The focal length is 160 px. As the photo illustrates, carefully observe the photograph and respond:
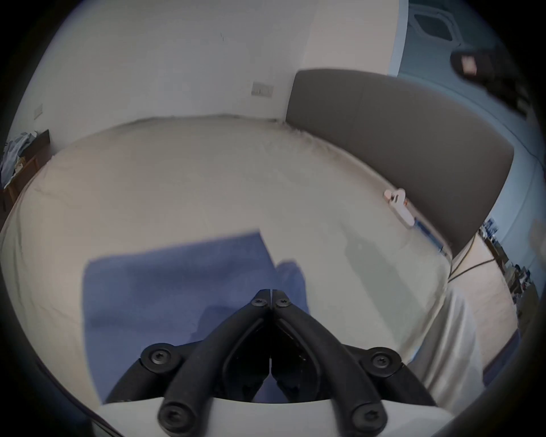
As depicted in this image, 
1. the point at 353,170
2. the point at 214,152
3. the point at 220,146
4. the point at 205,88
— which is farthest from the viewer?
the point at 205,88

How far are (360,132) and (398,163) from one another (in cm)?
25.3

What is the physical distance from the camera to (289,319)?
0.236 ft

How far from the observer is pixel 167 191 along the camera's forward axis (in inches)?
10.59

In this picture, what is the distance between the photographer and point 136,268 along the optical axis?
0.148 meters

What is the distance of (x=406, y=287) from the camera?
0.706 feet

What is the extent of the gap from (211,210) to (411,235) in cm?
50.6

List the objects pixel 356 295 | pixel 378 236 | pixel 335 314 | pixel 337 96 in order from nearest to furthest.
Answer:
pixel 335 314
pixel 356 295
pixel 378 236
pixel 337 96

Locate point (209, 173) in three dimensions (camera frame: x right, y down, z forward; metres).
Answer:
(-0.148, -0.107, 0.348)

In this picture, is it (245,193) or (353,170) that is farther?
(353,170)

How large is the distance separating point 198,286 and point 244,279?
54 millimetres

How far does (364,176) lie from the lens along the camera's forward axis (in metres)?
0.590

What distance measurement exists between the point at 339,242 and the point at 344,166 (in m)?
0.473

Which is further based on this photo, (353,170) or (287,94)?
(287,94)

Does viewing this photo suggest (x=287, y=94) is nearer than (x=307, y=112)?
No

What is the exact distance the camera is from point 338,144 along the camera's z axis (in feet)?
2.630

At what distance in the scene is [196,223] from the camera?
0.759 ft

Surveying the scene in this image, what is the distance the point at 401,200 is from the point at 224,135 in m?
0.711

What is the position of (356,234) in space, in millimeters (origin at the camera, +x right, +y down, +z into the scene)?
(166, 31, 295)

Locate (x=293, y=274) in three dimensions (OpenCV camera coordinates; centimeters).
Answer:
(2.6, 7.2, 20.3)

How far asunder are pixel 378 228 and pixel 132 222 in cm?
49.5

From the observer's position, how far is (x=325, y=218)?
1.028 feet

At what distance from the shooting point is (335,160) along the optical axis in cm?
65.3
